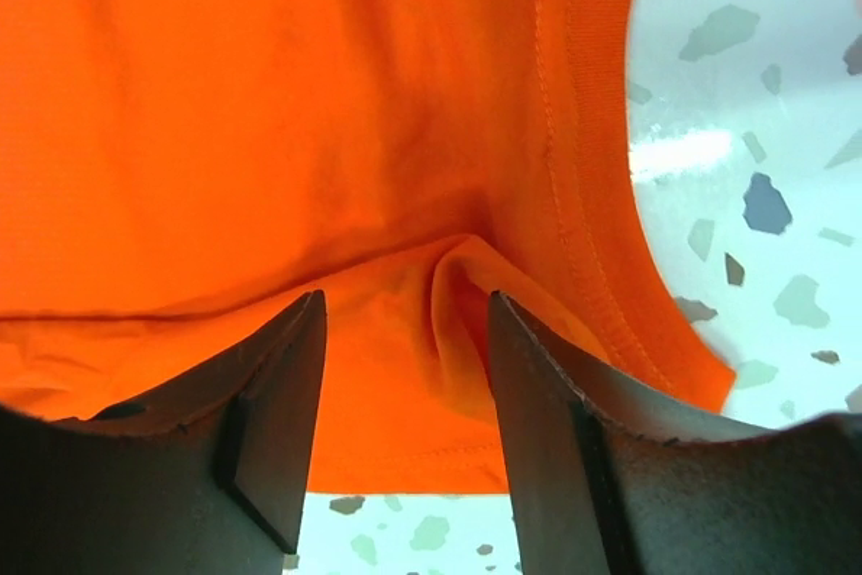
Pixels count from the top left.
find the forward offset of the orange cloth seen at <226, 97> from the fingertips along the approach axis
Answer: About 7.4 cm
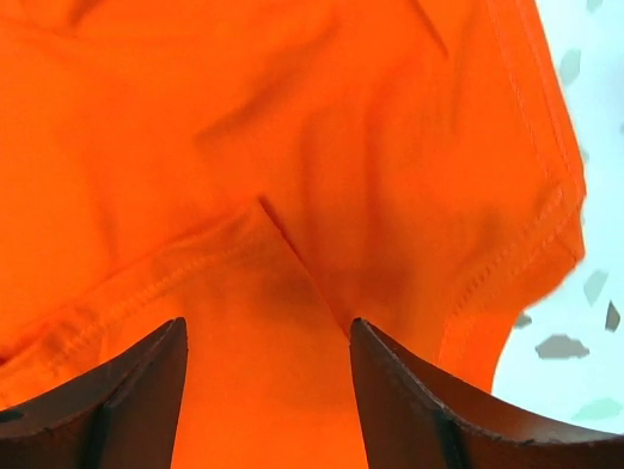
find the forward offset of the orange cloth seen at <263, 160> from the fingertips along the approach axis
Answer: About 6.3 cm
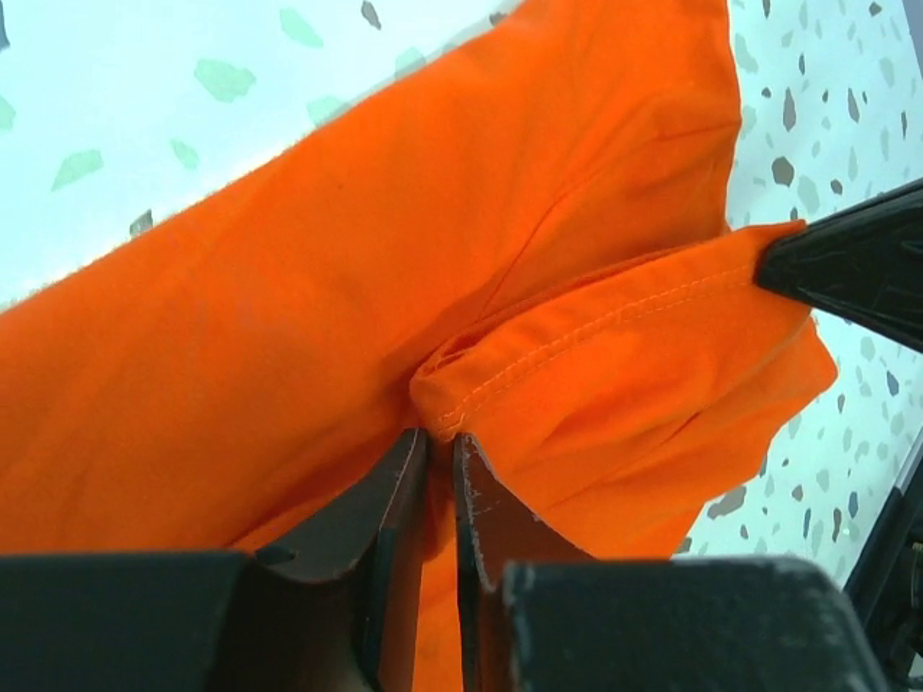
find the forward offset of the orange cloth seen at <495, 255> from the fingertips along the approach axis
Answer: About 5.5 cm
